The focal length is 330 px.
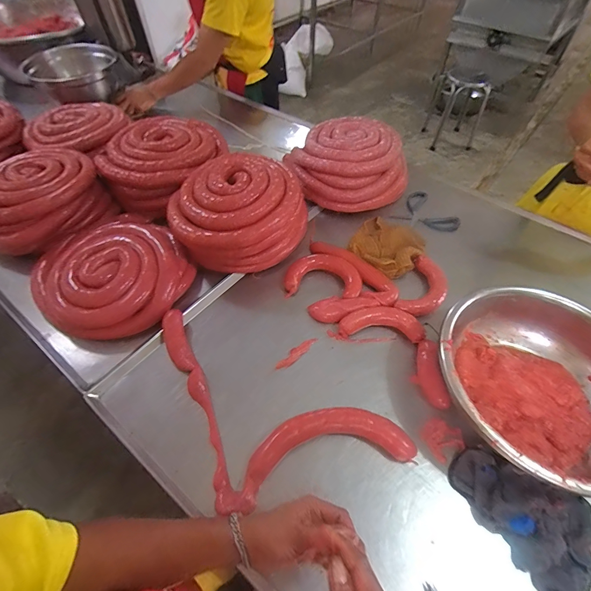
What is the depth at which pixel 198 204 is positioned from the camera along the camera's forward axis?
2.390ft

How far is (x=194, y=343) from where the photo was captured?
2.222 ft

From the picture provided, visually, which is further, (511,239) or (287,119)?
(287,119)

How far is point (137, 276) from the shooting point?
0.70 m

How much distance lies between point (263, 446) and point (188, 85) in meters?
1.31

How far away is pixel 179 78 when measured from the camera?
1.21 meters

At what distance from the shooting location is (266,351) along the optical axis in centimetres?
68.4

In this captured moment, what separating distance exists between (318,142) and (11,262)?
3.188ft

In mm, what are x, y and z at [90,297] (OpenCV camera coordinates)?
(-427, 5, 693)

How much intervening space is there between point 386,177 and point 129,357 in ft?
2.45

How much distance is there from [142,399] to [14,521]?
0.963ft

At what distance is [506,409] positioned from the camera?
1.883 ft

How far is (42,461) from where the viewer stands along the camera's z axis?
4.000ft

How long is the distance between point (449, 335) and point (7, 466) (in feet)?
4.99

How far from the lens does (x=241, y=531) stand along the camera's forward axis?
0.38 meters

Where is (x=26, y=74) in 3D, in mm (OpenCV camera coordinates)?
(-965, -793, 1190)

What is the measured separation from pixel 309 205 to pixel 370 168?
7.31 inches

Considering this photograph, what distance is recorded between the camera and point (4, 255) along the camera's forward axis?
1014 millimetres

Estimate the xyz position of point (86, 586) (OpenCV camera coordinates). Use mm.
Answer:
(-207, 290, 330)

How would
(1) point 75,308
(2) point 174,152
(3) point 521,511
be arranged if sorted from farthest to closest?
(2) point 174,152 → (1) point 75,308 → (3) point 521,511

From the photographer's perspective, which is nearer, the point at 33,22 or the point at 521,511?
the point at 521,511

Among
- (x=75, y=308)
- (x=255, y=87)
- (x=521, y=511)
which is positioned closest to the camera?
(x=521, y=511)

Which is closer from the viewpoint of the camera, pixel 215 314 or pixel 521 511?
pixel 521 511
